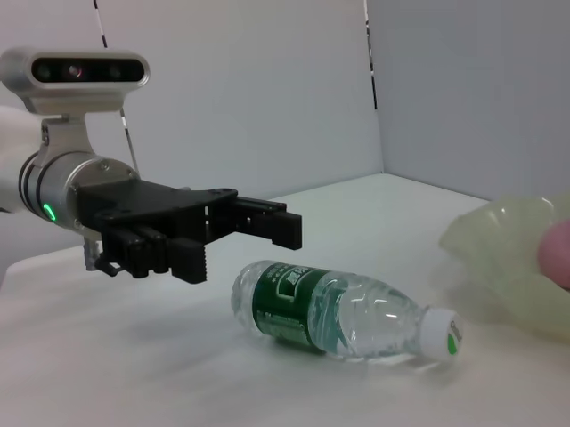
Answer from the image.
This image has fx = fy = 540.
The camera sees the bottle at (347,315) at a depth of 37 cm.
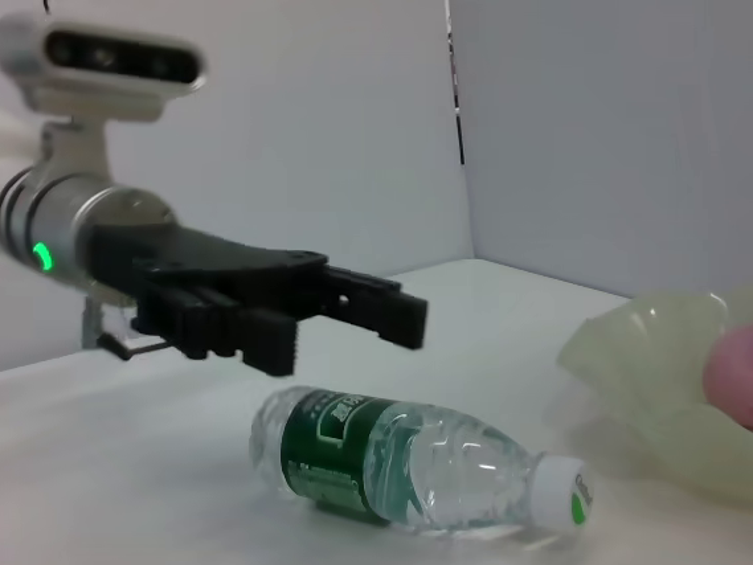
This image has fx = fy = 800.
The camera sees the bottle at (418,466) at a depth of 37 cm.
